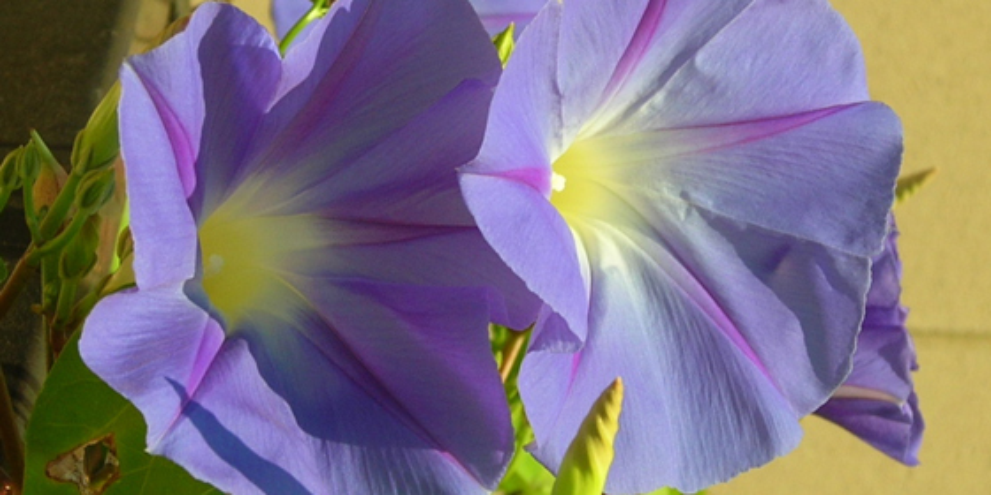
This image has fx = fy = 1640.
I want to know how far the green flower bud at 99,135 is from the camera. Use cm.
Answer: 29.0
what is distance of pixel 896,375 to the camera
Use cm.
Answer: 35.4
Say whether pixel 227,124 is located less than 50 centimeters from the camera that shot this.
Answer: yes
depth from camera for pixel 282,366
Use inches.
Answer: 10.8
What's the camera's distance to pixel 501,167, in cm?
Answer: 25.0
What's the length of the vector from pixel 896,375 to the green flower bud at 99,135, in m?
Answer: 0.176
